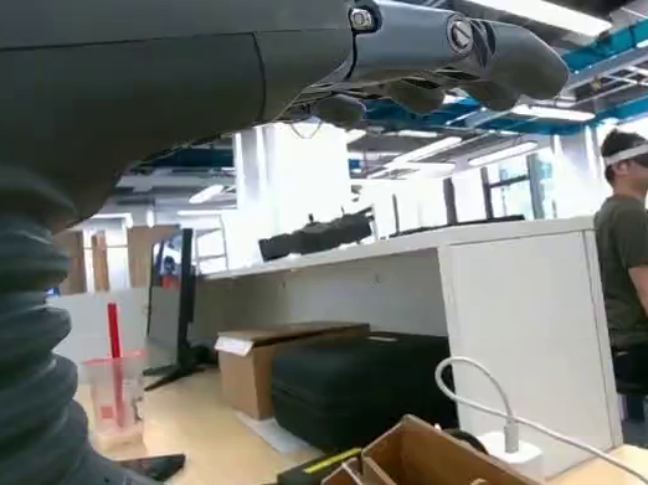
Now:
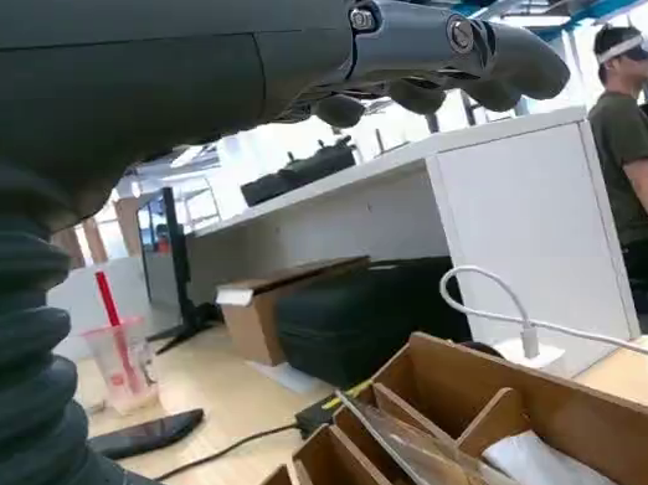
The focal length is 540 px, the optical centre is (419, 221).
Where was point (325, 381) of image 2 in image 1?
[310, 444]
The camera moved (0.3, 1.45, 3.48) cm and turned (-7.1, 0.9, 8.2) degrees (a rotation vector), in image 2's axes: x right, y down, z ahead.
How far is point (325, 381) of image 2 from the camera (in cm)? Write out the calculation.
Match in image 1: (310, 444)
Lens distortion: small
With the camera's turn undone = (310, 444) rotated by (7.1, -0.9, -8.2) degrees = (333, 383)
Parallax in x = 333 − 325 = 8 px, too small to triangulate
Depth ≈ 66.5 cm
